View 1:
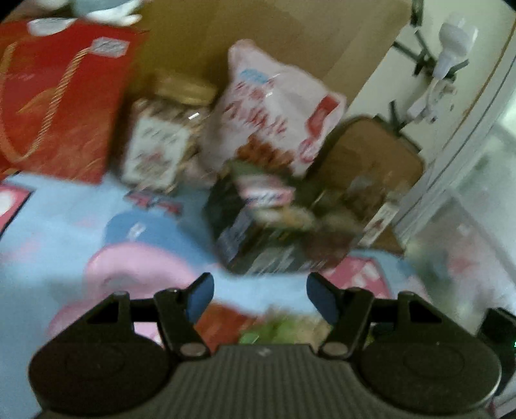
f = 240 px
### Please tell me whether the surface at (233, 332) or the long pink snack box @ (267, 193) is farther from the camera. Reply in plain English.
Checking the surface at (233, 332) against the long pink snack box @ (267, 193), the farther from the camera turns out to be the long pink snack box @ (267, 193).

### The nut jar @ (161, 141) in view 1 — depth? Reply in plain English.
By my estimate, the nut jar @ (161, 141) in view 1 is 9.7 inches from the camera.

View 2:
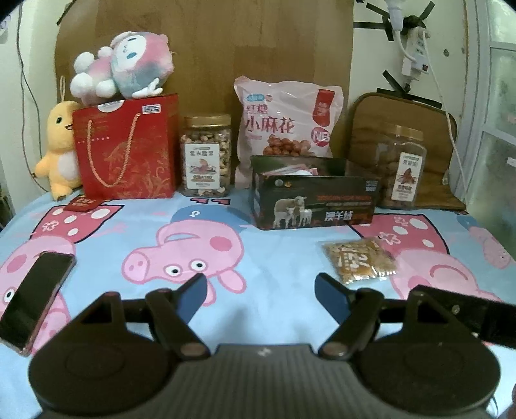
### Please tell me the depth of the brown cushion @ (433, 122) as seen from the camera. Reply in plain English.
In camera coordinates, the brown cushion @ (433, 122) has a depth of 19.1 inches.

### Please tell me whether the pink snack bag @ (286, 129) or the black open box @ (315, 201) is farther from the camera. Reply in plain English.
Of the pink snack bag @ (286, 129) and the black open box @ (315, 201), the one farther from the camera is the pink snack bag.

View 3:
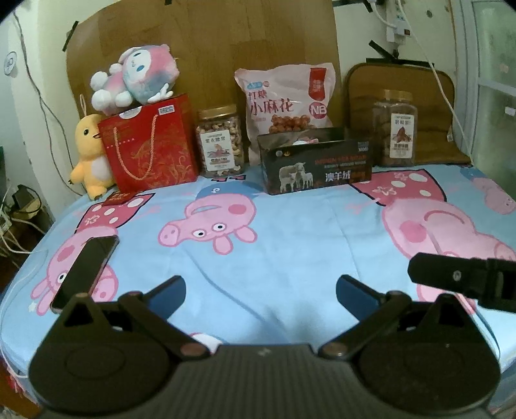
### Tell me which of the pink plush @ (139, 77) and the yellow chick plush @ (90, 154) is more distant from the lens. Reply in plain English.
As for the pink plush @ (139, 77) and the yellow chick plush @ (90, 154), the farther away is the yellow chick plush.

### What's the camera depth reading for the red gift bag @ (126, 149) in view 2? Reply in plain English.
The camera is separated from the red gift bag @ (126, 149) in view 2 by 14.4 inches.

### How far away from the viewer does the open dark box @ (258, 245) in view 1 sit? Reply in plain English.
From the lens, the open dark box @ (258, 245) in view 1 is about 9.3 inches away.

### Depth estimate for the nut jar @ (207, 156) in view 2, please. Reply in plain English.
Seen from the camera, the nut jar @ (207, 156) in view 2 lies at a depth of 15.9 inches.

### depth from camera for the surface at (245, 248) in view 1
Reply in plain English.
The surface at (245, 248) in view 1 sits 9.4 inches from the camera.

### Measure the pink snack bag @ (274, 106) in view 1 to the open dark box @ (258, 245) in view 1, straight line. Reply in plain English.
In the real scene, the pink snack bag @ (274, 106) in view 1 and the open dark box @ (258, 245) in view 1 are separated by 8.1 inches, point to point.

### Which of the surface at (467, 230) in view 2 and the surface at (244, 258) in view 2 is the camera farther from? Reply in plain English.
Of the surface at (467, 230) in view 2 and the surface at (244, 258) in view 2, the one farther from the camera is the surface at (467, 230) in view 2.

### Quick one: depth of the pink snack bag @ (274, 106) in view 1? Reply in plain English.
The pink snack bag @ (274, 106) in view 1 is at a depth of 12.5 inches.

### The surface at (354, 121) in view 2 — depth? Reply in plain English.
The surface at (354, 121) in view 2 sits 19.6 inches from the camera.

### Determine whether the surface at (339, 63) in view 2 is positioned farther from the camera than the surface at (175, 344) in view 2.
Yes

